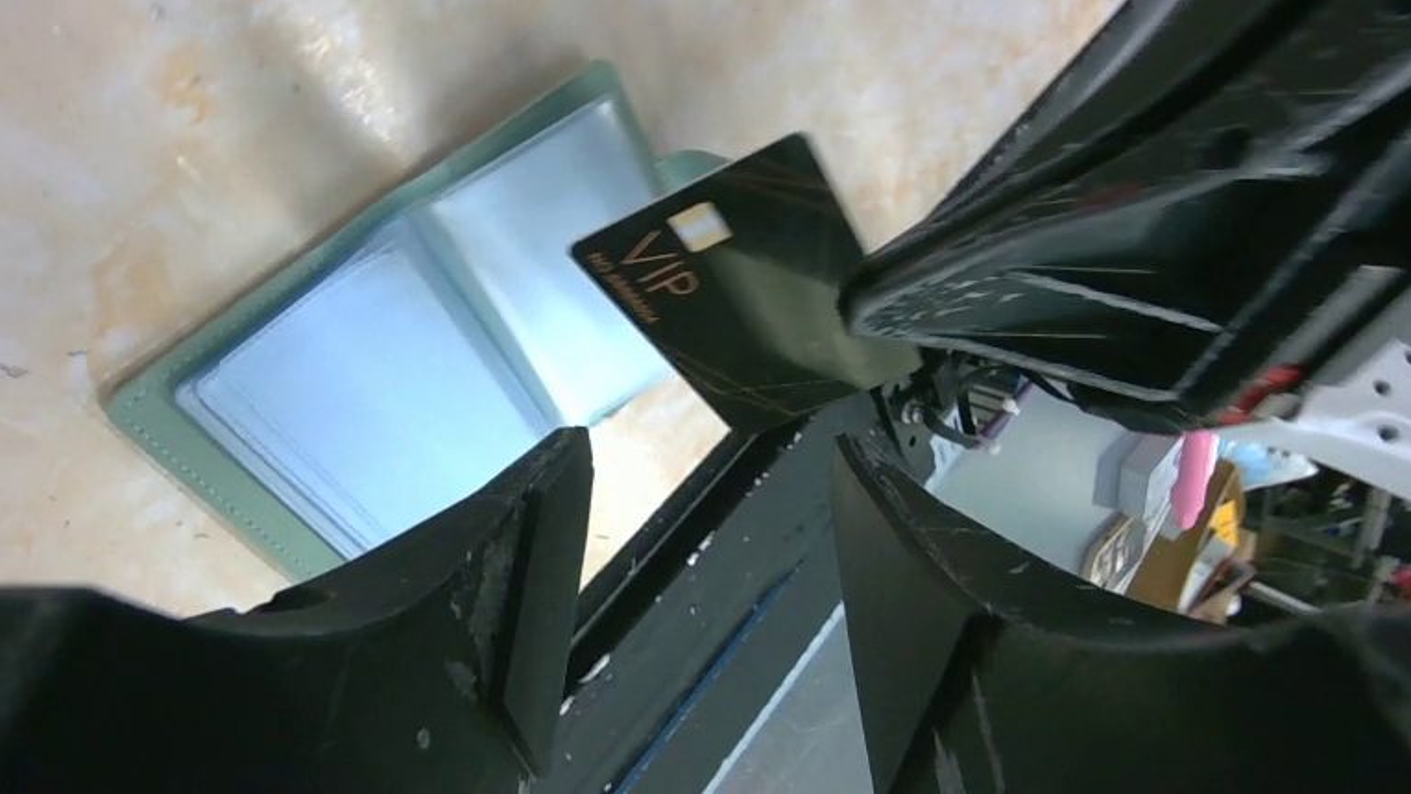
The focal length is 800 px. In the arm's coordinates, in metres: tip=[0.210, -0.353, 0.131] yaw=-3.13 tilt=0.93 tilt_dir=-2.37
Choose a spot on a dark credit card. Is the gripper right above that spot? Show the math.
Dark credit card: at (723, 266)
Spot straight below the gripper: (437, 340)
Gap right in the image ≈ 0.022 m
Gap up in the image ≈ 0.031 m
Image right, in the arm's axes = (cos(yaw), sin(yaw)) = (cos(-3.13), sin(-3.13)) = (-1.000, -0.012)
Image up, in the arm's axes = (-sin(yaw), cos(yaw)) = (0.012, -1.000)
Move = gap right · image right + gap up · image up = 0.022 · (-1.000, -0.012) + 0.031 · (0.012, -1.000) = (-0.022, -0.031) m
Target = tip + move = (0.210, -0.353) + (-0.022, -0.031) = (0.188, -0.384) m
Distance to move = √((-0.022)² + (-0.031)²) = 0.038 m
Lined up (within 0.02 m)? 0.038 ≥ 0.02, so no
